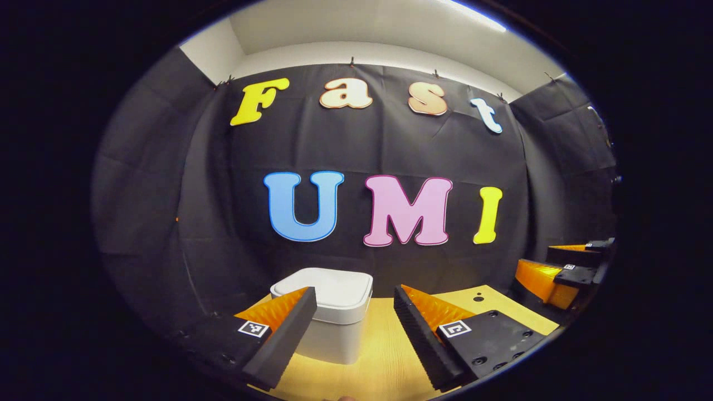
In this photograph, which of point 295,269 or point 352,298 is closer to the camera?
point 352,298

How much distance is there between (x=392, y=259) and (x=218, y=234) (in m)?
0.827

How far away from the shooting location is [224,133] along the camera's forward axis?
2.120 ft

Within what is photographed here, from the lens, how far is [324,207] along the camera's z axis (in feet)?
2.229

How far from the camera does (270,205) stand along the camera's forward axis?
0.672 metres

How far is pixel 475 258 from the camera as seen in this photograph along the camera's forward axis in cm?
68.5

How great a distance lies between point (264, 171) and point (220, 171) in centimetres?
26.2

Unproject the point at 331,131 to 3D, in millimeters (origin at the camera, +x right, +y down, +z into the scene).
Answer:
(-105, -346, 666)

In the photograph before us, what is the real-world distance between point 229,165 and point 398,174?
0.764 metres

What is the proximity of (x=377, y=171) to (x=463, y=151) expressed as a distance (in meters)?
0.406

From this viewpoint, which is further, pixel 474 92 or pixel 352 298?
pixel 474 92

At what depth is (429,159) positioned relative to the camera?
657 mm

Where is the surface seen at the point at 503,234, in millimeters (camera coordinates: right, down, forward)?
(742, 161, 660)

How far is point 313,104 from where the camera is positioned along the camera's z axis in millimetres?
656

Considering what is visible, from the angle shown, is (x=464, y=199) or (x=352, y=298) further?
(x=464, y=199)

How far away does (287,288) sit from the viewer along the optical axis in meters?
0.316

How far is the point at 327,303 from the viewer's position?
27.5 centimetres

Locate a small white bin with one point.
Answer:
(334, 312)
